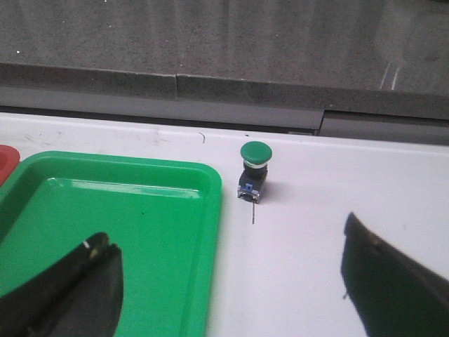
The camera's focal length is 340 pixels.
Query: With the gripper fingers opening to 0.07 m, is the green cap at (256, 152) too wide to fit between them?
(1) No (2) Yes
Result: 1
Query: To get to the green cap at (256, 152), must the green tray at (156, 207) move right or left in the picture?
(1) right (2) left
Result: 1
